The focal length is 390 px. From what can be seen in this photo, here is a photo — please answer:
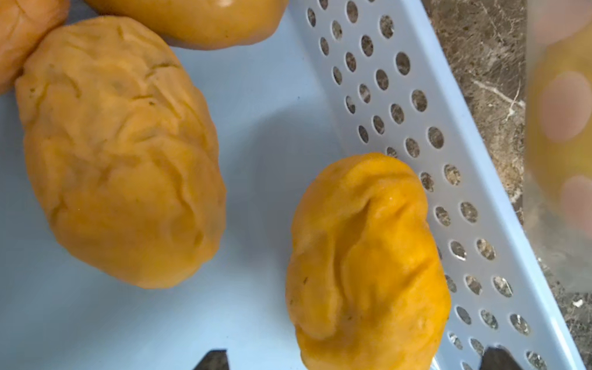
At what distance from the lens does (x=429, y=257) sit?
0.138m

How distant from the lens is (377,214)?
0.138 metres

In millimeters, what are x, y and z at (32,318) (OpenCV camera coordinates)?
(-93, 44, 163)

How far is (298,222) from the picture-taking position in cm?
15.5

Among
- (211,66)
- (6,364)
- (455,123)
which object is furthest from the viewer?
(211,66)

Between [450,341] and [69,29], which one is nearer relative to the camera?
[69,29]

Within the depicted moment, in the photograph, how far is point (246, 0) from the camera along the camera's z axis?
0.153 m

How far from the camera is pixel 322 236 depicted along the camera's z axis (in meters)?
0.147

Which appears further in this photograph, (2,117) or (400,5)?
(2,117)

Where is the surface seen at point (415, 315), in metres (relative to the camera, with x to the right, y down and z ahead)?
(0.042, 0.041, 0.133)

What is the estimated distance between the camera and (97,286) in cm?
16.9

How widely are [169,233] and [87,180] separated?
28 mm

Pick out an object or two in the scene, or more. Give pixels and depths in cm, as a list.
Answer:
- wrinkled potato (366, 278): 13.7 cm

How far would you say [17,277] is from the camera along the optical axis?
163 mm

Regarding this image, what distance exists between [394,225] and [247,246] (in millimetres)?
74

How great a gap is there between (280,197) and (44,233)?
9.0 cm

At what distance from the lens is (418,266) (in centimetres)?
13.4
